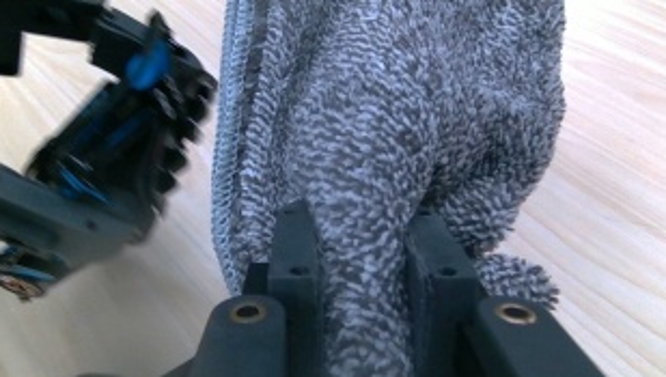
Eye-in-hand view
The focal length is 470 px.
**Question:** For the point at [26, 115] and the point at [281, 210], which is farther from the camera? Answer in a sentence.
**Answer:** Of the two, the point at [26, 115] and the point at [281, 210], the farther is the point at [26, 115].

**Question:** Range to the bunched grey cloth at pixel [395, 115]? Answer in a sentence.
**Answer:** The distance from the camera to the bunched grey cloth at pixel [395, 115] is 3.8 inches.

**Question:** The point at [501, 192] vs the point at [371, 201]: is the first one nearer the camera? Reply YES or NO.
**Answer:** NO

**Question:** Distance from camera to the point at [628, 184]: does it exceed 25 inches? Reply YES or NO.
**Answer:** NO

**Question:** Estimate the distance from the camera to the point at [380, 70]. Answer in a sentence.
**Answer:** The point at [380, 70] is at a depth of 4.0 inches.

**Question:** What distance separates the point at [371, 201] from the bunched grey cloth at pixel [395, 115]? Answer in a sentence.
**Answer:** The distance of the point at [371, 201] from the bunched grey cloth at pixel [395, 115] is about 0.8 inches.

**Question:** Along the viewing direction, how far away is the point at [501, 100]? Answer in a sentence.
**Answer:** The camera sees the point at [501, 100] at a depth of 4.6 inches.

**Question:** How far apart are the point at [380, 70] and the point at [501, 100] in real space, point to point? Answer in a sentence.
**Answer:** The vector from the point at [380, 70] to the point at [501, 100] has a length of 1.4 inches.

